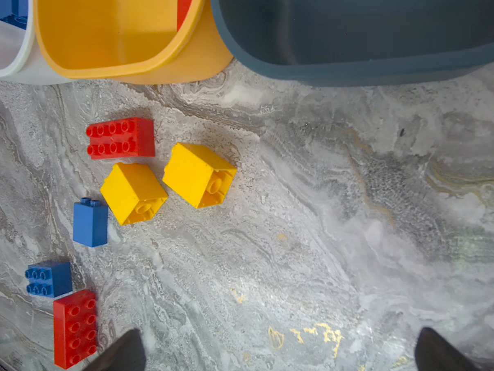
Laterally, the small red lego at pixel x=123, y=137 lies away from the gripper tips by 134 millimeters left.
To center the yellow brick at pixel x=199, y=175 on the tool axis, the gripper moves 53 millimeters left and 5 millimeters up.
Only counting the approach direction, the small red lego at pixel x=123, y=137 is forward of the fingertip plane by 179 millimeters.
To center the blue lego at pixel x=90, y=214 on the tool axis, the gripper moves 183 millimeters left and 59 millimeters down.
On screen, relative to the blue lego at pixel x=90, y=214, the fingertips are lower.
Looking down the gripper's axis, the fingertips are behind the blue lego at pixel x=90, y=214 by 174 millimeters.
